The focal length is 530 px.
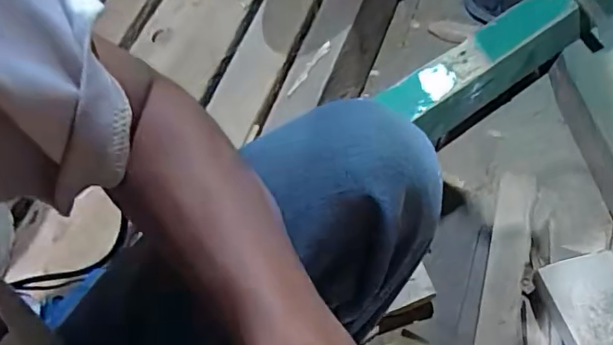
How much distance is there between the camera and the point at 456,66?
67.3cm

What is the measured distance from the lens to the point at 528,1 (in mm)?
703

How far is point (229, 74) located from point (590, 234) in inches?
22.68

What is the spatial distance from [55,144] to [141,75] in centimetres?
10.6

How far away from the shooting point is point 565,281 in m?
0.630

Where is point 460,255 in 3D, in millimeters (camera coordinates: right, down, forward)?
(223, 119, 734)

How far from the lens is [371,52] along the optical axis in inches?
38.00

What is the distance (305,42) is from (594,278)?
518 millimetres

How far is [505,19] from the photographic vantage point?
2.267 feet

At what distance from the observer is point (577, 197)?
2.420ft

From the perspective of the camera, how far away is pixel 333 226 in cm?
29.4

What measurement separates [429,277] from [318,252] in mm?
437

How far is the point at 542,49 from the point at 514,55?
0.078 metres

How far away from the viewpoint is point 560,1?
0.694 m

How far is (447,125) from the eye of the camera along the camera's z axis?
0.738 m

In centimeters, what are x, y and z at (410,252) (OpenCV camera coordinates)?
(6.6, 5.0, 32.6)

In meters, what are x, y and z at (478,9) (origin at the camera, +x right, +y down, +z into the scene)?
(0.299, -0.280, 0.911)

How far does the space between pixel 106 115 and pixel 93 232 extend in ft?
1.863
